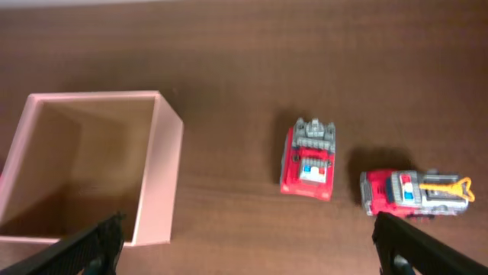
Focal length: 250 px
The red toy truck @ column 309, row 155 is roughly 2.7 inches across.
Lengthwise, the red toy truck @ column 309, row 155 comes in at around 3.9 inches.
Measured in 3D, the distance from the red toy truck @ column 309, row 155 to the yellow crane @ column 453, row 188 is 6.2 inches.
